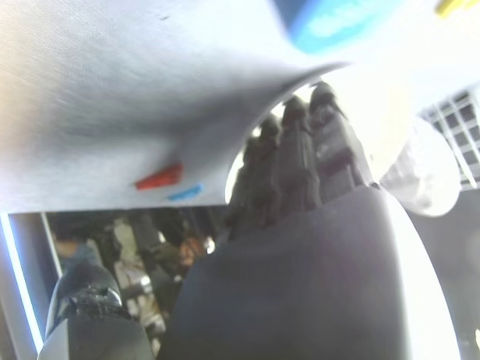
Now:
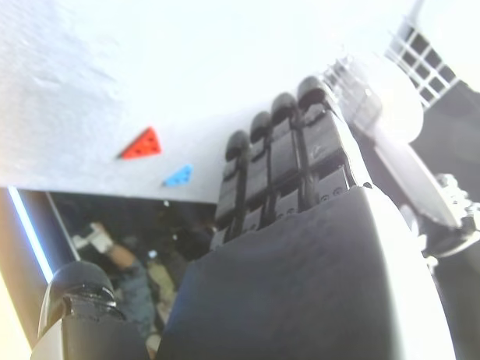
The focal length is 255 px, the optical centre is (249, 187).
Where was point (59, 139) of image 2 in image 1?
[70, 177]
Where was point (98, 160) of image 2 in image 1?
[108, 188]
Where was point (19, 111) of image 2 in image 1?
[28, 159]
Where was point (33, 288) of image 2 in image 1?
out of view
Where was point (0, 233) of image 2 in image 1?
out of view
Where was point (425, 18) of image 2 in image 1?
out of view
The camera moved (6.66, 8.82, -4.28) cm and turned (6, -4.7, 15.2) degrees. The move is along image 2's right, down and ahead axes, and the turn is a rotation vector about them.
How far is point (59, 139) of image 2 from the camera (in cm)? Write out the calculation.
In image 1: (70, 177)
Lens distortion: small
Without the rotation = (70, 177) rotated by (-6, 4.7, -15.2) degrees = (105, 246)
Parallax in y = 246 - 139 = 107 px
Pixels from centre = 246 - 187 = 59 px
Depth = (focal length * move down - pixels from centre * move ahead) / parallax = (255 * 8.82 - 59 * (-4.28)) / 107 = (2249.1 - (-252.52)) / 107 = 2501.62 / 107 = 23.4 cm
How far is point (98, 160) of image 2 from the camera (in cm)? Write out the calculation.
In image 1: (108, 188)
Lens distortion: small
Without the rotation = (108, 188) rotated by (-6, 4.7, -15.2) degrees = (141, 247)
Parallax in y = 247 - 160 = 87 px
Pixels from centre = 247 - 187 = 60 px
Depth = (focal length * move down - pixels from centre * move ahead) / parallax = (255 * 8.82 - 60 * (-4.28)) / 87 = (2249.1 - (-256.8)) / 87 = 2505.9 / 87 = 28.8 cm
